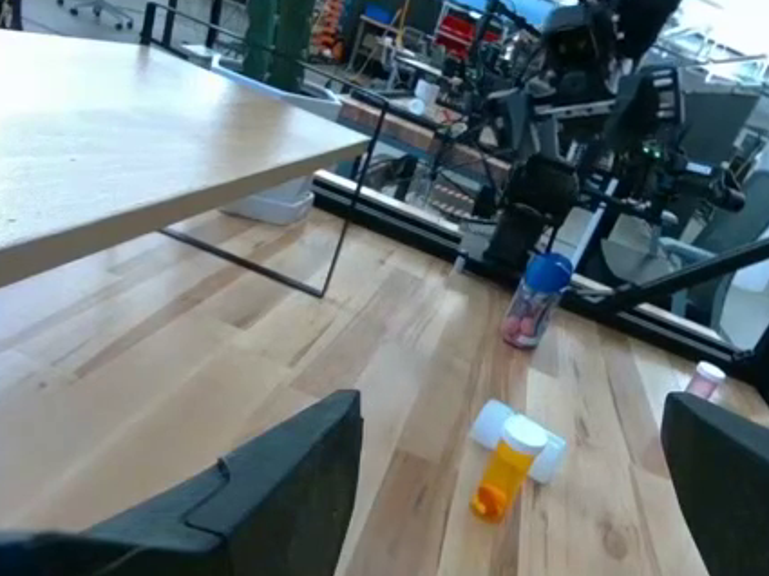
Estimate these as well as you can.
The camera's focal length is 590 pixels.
[request] What vertical offset, in the gripper frame, lies between the small orange bottle at 523,441 and the gripper's approach axis?
(A) down 12.0 cm
(B) up 12.0 cm
[reply] (A)
[request] Would a 42 cm advance of the TCP along its approach vector fall short of the small orange bottle at 523,441?
(A) Yes
(B) No
[reply] (B)
